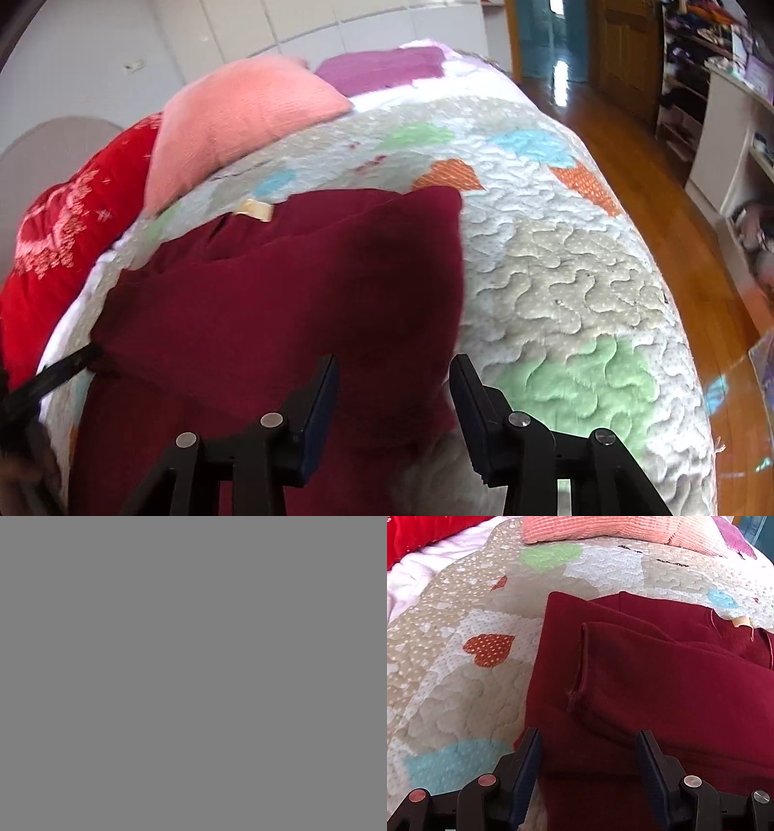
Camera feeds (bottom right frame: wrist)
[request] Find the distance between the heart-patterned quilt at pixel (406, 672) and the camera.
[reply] 16.8 centimeters
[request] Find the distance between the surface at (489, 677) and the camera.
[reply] 17.9 centimeters
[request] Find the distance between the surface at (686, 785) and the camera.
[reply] 7.1 centimeters
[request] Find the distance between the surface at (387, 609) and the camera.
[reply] 21.6 centimeters
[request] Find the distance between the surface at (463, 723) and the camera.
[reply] 15.2 centimeters
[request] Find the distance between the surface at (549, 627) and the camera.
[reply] 17.8 centimeters
